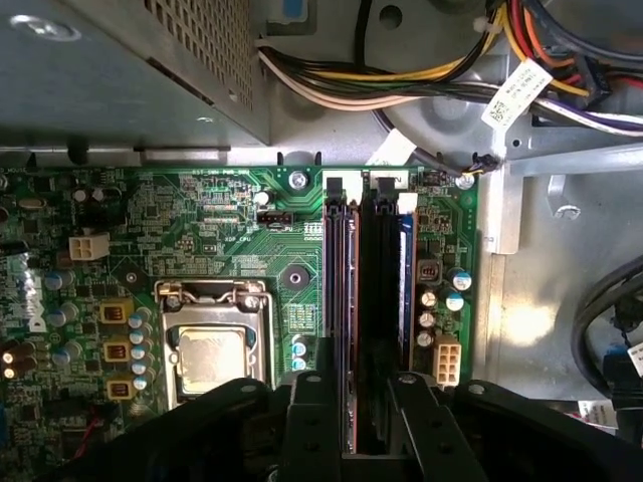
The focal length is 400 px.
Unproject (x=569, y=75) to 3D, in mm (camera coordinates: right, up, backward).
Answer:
(95, 65, -151)

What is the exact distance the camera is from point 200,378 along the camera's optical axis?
18.2 centimetres

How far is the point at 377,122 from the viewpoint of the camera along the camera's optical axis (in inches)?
6.96

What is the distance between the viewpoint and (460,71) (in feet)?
0.528

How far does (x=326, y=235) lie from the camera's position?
157 millimetres

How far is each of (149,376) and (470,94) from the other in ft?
0.620

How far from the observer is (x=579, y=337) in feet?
0.627

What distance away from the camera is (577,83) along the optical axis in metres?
0.151

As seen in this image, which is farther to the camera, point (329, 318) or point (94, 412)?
point (94, 412)

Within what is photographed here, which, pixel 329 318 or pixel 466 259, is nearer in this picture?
pixel 329 318

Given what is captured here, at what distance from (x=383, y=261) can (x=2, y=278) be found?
6.83 inches

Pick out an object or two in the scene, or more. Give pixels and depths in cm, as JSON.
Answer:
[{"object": "grey power-supply box", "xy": [121, 70], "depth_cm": 6.0}, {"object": "motherboard", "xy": [221, 231], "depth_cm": 17.7}, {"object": "orange-edged stick", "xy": [353, 291], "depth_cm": 15.5}, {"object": "processor socket", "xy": [211, 356], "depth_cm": 18.0}]

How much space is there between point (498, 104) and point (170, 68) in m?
0.122

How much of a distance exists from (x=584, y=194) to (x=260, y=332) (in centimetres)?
16.7

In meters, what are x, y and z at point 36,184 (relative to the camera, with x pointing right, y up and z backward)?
(-0.126, 0.027, -0.173)

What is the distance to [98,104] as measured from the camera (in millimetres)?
85

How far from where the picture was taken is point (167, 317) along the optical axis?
0.179m

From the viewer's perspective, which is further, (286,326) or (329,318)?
(286,326)
